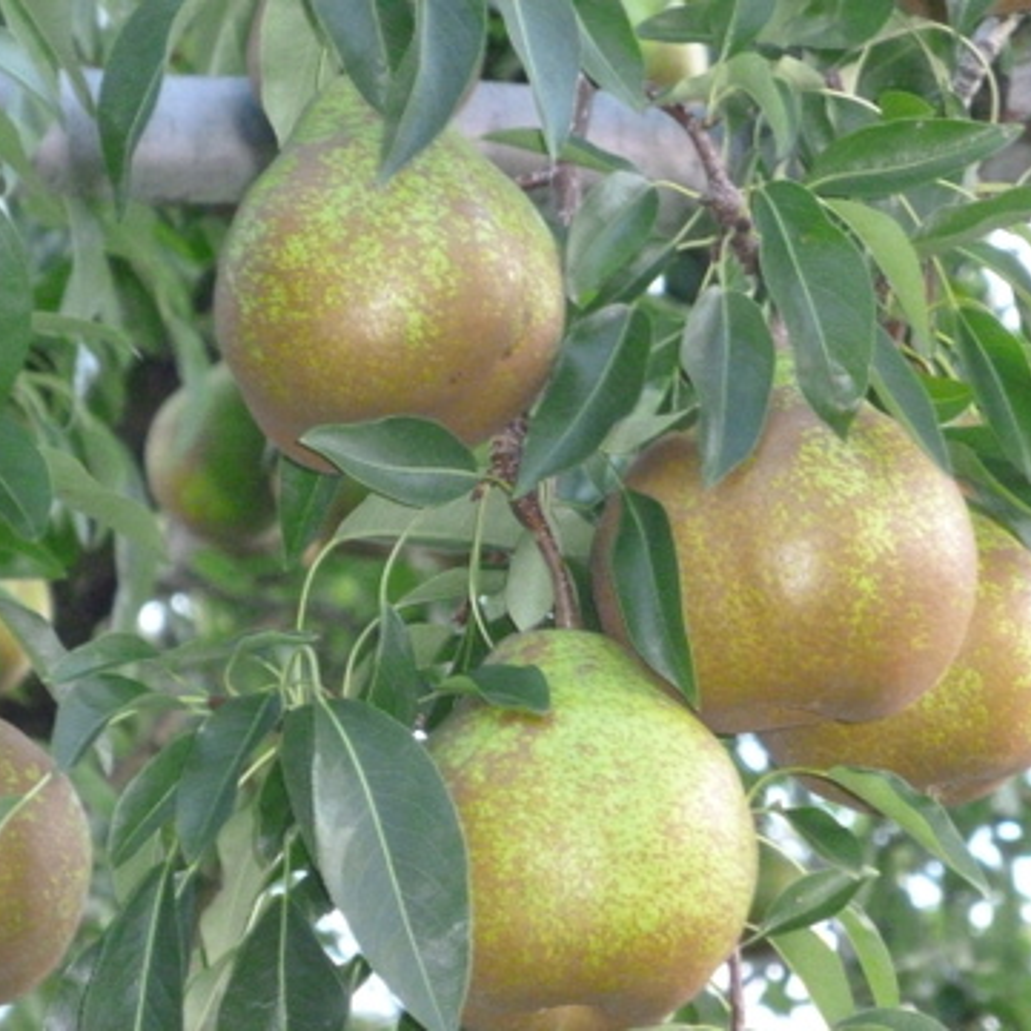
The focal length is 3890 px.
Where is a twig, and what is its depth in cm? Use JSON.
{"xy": [536, 522], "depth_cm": 94.8}
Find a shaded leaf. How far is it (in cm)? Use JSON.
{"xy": [399, 459], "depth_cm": 89.9}
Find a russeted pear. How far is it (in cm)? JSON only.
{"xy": [385, 284], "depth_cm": 89.5}
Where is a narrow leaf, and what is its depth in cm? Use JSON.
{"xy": [651, 591], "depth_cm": 89.6}
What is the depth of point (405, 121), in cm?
85.1
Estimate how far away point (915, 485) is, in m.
0.914
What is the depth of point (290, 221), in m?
0.912
